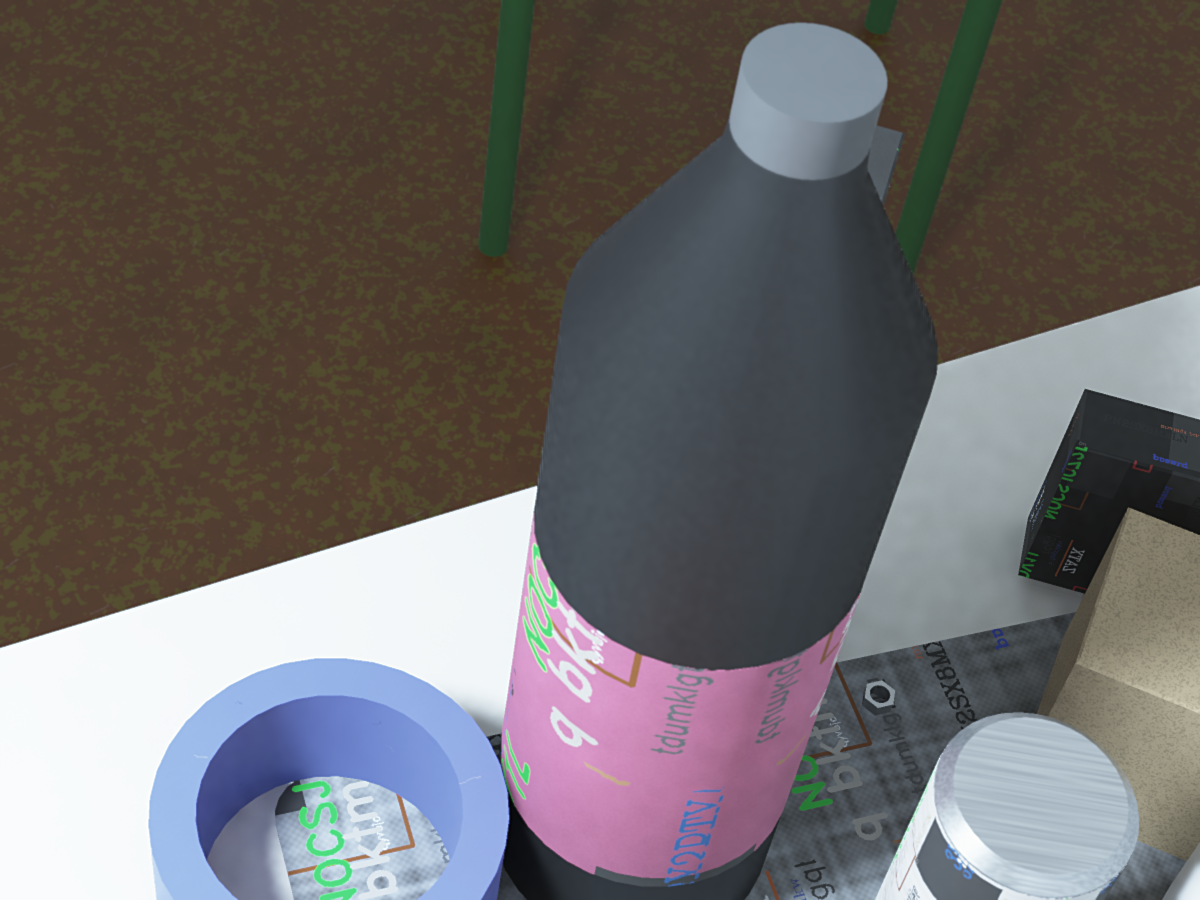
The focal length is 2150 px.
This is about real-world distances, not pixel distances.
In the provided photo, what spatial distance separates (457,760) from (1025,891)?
178mm

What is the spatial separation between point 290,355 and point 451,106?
0.362 m

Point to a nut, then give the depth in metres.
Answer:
[882, 691], 0.717 metres

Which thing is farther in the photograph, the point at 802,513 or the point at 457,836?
the point at 457,836

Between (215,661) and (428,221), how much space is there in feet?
4.445

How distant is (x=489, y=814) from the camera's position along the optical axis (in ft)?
2.036

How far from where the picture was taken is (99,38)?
213.1cm

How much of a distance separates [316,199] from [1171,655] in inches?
58.11

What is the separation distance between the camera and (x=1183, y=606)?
0.660 m

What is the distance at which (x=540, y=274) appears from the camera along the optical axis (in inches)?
78.62

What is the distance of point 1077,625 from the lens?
697 millimetres

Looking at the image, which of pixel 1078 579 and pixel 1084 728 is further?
pixel 1078 579

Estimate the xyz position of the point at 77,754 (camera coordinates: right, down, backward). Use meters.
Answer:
(-0.163, 0.095, -0.673)

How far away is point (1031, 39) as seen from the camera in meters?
2.288

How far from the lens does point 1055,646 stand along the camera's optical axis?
0.739 metres

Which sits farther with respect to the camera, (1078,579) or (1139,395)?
(1139,395)

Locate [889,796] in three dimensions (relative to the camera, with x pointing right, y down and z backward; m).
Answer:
(0.093, 0.112, -0.695)

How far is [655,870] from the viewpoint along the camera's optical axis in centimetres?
61.3
